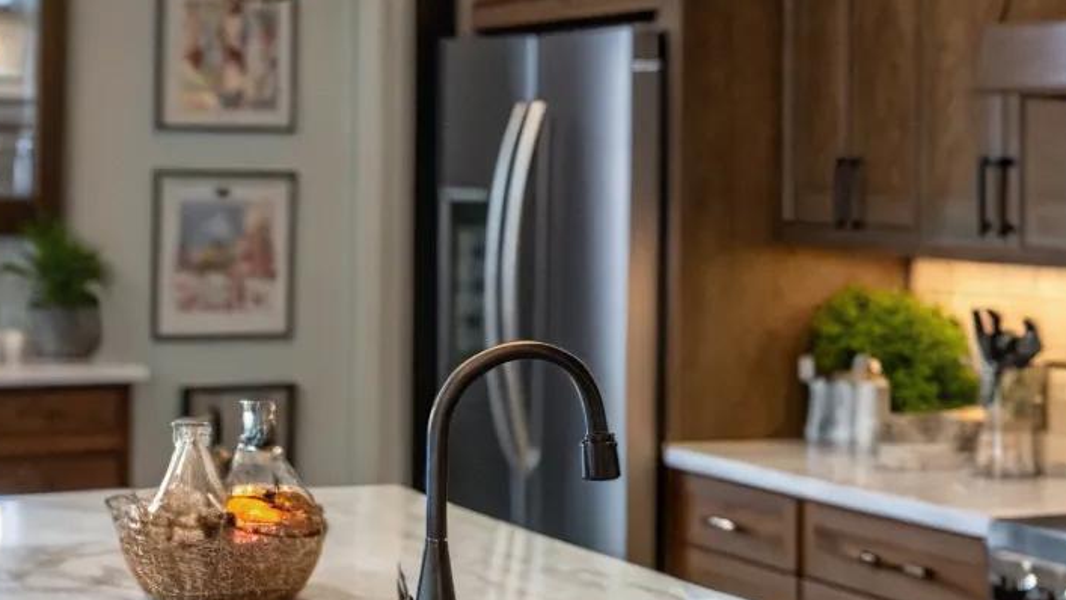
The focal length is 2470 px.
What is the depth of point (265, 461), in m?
3.215
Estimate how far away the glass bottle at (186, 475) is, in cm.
311.1
